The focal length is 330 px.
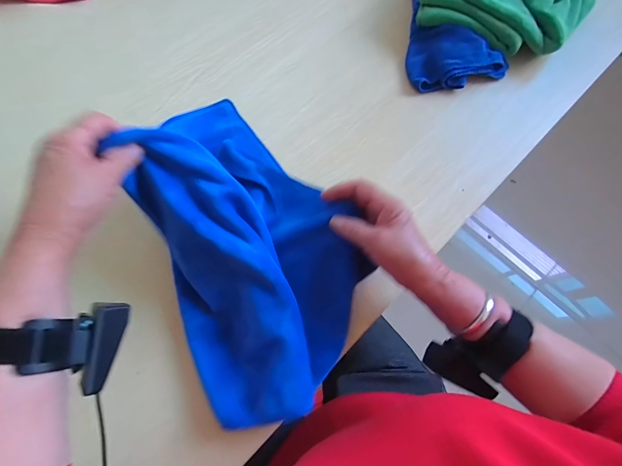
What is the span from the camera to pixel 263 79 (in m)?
0.477

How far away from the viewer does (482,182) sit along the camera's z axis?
0.415 m

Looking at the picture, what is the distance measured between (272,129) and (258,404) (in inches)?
13.43

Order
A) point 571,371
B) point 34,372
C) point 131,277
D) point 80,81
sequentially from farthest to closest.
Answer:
point 80,81 → point 131,277 → point 571,371 → point 34,372

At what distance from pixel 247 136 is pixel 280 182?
0.095m

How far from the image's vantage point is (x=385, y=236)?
29.8 cm

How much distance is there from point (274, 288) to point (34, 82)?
59.0cm

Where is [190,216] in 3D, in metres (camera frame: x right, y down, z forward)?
(-0.115, -0.015, 0.314)

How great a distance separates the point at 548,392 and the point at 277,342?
0.247m

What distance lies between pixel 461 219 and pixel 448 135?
130mm

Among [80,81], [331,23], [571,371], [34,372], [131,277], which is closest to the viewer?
[34,372]

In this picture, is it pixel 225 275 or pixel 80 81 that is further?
pixel 80 81

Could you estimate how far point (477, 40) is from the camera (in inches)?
18.06

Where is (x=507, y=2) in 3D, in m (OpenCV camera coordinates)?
(0.272, -0.319, 0.452)

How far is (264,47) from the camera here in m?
0.505

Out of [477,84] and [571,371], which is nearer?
[571,371]

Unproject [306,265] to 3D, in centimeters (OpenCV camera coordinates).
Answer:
(-0.5, 3.4, 33.9)

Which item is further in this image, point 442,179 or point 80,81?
point 80,81

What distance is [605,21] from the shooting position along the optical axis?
0.590 metres

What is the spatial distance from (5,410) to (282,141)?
373 millimetres

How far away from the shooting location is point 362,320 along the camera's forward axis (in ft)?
1.209

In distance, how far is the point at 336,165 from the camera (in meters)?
0.434

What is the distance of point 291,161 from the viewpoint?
1.441 feet
